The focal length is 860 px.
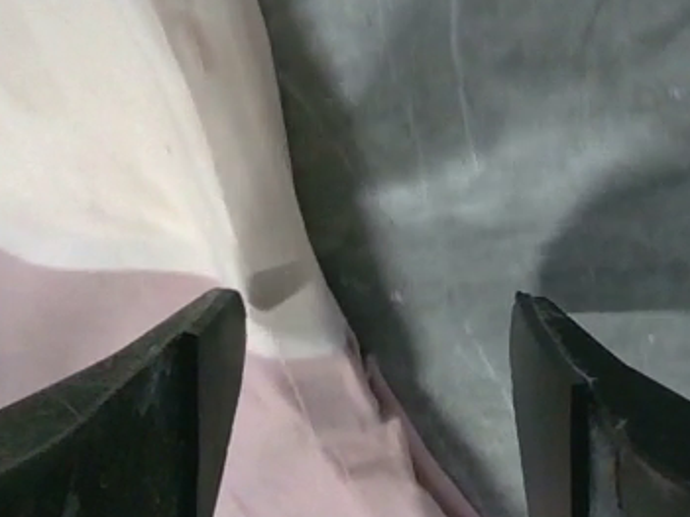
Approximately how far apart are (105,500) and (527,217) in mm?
81

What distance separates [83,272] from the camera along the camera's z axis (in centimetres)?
20.5

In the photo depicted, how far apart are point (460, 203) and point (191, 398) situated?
55 mm

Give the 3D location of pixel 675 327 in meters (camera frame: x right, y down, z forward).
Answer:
(0.057, 0.012, 0.143)

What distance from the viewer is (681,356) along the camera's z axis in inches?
5.78

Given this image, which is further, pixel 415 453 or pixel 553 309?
pixel 415 453

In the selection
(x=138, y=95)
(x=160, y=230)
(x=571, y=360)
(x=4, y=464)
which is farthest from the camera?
(x=160, y=230)

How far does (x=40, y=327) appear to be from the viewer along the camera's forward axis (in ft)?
0.742

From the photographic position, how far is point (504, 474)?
0.195 metres

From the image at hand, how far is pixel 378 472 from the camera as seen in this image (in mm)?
189

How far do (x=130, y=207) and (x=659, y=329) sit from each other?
108mm

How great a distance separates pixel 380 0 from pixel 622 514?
0.264ft

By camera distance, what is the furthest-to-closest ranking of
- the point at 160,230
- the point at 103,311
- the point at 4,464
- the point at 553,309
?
the point at 103,311, the point at 160,230, the point at 553,309, the point at 4,464

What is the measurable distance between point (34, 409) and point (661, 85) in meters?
0.089

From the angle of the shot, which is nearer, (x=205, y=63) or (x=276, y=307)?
(x=205, y=63)

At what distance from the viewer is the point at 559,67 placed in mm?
119

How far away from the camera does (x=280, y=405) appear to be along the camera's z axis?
186mm

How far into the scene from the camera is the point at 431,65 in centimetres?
12.9

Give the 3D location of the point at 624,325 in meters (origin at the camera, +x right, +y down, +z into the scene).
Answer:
(0.049, 0.012, 0.148)

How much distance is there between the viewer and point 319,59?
13.8 centimetres

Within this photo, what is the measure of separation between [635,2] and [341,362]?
9.0 cm

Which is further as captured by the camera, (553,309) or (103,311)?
(103,311)

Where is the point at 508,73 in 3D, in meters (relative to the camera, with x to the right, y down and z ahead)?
(0.024, -0.027, 0.124)
